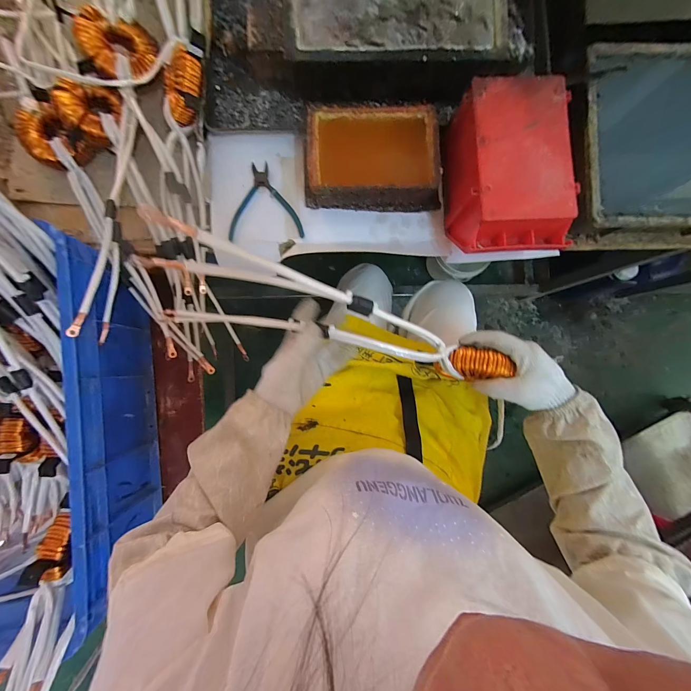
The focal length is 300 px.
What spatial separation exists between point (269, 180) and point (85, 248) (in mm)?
322

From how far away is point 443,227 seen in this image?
0.526m

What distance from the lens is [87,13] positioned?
467 millimetres

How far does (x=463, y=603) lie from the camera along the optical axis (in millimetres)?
203

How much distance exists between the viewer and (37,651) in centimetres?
39.0

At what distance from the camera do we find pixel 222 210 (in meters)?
0.520

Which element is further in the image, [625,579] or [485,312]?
[485,312]

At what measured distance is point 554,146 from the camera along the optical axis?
417 mm

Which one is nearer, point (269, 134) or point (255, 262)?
point (255, 262)

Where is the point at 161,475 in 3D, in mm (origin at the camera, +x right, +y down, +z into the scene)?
(-373, 263, 605)

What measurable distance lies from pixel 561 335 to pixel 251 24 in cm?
143.5

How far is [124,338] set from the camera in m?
0.549

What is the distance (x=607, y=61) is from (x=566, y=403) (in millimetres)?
563

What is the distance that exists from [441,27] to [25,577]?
96.4 centimetres

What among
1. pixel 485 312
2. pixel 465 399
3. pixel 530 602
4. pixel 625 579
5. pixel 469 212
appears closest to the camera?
pixel 530 602

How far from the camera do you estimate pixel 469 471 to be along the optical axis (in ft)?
1.557

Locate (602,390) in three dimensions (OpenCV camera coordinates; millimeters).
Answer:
(1128, 196, 1315)

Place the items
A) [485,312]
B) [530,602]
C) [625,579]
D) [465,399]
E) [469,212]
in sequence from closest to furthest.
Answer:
[530,602] < [625,579] < [469,212] < [465,399] < [485,312]

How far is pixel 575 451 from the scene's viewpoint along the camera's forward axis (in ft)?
1.191

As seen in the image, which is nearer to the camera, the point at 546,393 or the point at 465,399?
the point at 546,393

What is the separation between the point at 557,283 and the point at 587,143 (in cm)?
79.9

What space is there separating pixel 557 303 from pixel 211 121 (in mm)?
1402

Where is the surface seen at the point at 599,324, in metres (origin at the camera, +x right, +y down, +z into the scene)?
(1.135, -0.095, 1.337)
